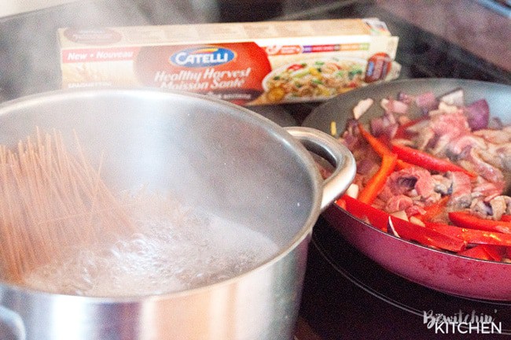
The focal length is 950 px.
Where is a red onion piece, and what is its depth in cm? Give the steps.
Pixel: (478, 114)
Endpoints: (476, 129), (479, 99)
Apparent size = √((479 − 476)² + (129 − 99)²) = 30 px
Physical size ≈ 2.5 cm
Depth = focal length × physical size / apparent size = 950 × 2.5 / 30 = 79.2 cm
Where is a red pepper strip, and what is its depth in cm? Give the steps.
Pixel: (428, 160)
Endpoints: (391, 149), (476, 176)
Apparent size = √((476 − 391)² + (176 − 149)²) = 89 px
Physical size ≈ 7.0 cm
Depth = focal length × physical size / apparent size = 950 × 7.0 / 89 = 74.7 cm
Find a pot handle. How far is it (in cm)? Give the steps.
Pixel: (332, 158)
Endpoints: (310, 127), (345, 190)
Apparent size = √((345 − 310)² + (190 − 127)²) = 72 px
Physical size ≈ 4.4 cm
Depth = focal length × physical size / apparent size = 950 × 4.4 / 72 = 58.1 cm
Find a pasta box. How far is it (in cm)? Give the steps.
Pixel: (234, 58)
Endpoints: (62, 58), (395, 56)
Apparent size = √((395 − 62)² + (58 − 56)²) = 333 px
Physical size ≈ 27.4 cm
Depth = focal length × physical size / apparent size = 950 × 27.4 / 333 = 78.2 cm
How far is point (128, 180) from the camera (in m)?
0.662
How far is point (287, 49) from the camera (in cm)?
78.4
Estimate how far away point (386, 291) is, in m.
0.643
